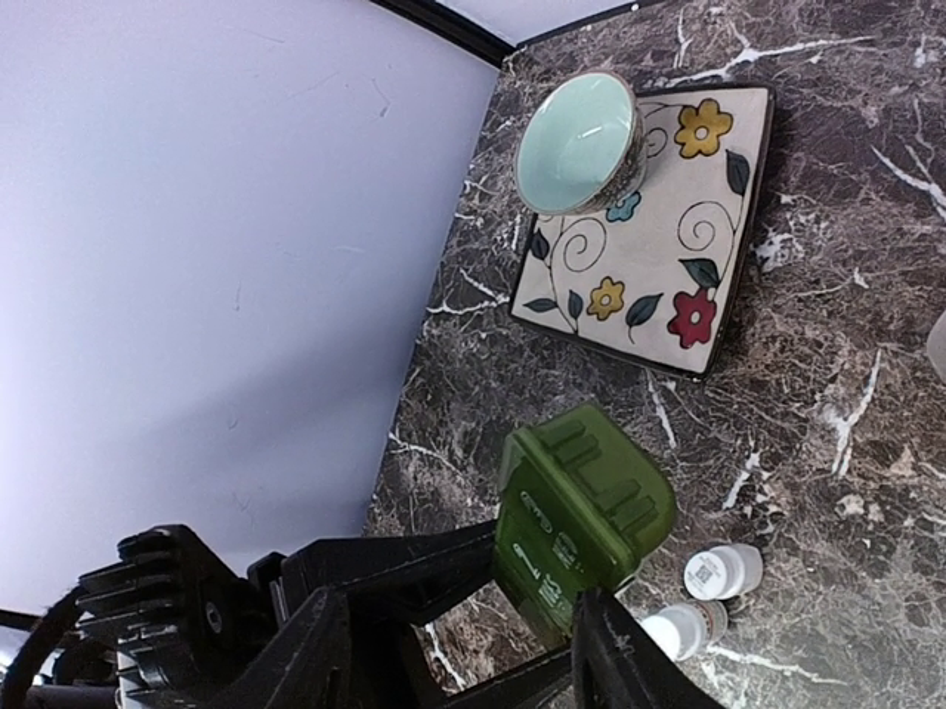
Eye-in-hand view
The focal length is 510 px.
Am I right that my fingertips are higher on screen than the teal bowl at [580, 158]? No.
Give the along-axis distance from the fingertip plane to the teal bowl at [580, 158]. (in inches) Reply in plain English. For the fingertips to be even with the teal bowl at [580, 158], the arm must advance 13.3in.
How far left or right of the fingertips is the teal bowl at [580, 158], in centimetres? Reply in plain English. Measured sideways from the fingers, the position of the teal bowl at [580, 158] is 9.3cm right.
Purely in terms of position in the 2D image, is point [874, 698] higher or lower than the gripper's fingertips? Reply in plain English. In the 2D image, point [874, 698] appears lower than the gripper's fingertips.
